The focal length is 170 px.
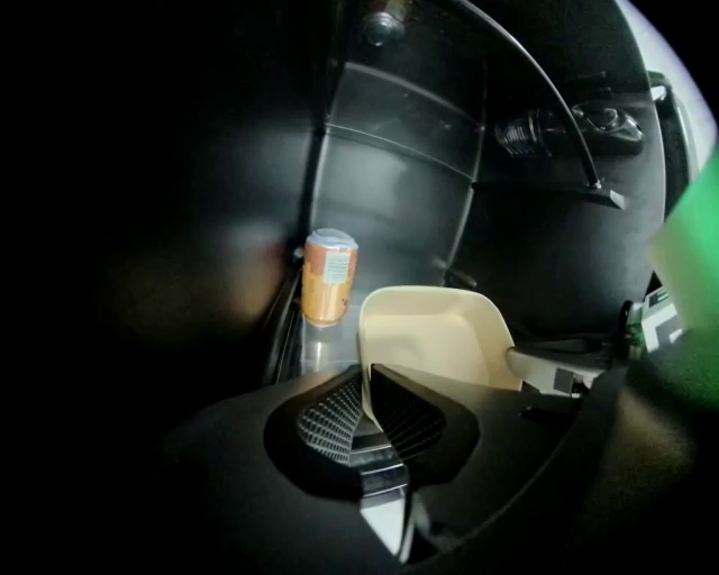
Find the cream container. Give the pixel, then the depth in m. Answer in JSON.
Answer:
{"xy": [433, 338], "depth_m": 0.156}

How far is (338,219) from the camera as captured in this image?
251 millimetres

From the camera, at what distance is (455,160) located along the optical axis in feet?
0.789

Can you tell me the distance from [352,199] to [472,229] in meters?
0.228

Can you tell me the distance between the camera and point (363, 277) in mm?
301

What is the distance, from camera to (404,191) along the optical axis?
252mm

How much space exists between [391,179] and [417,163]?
0.179 ft

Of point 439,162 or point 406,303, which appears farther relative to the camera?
point 439,162

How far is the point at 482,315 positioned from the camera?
0.523 ft

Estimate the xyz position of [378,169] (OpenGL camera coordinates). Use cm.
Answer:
(2.4, 17.8, -23.0)

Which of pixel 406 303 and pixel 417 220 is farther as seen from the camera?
pixel 417 220

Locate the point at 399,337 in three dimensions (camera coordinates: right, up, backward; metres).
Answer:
(0.034, -0.049, -0.150)

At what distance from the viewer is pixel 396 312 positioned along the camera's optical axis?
15.6 cm

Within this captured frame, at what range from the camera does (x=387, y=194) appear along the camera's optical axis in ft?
0.819

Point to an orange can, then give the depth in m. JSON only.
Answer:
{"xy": [330, 277], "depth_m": 0.182}

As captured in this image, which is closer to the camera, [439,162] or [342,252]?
[342,252]

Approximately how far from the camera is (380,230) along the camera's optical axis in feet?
0.892

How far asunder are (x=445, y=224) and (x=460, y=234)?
42 millimetres

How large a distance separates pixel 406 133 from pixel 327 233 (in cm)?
21.3
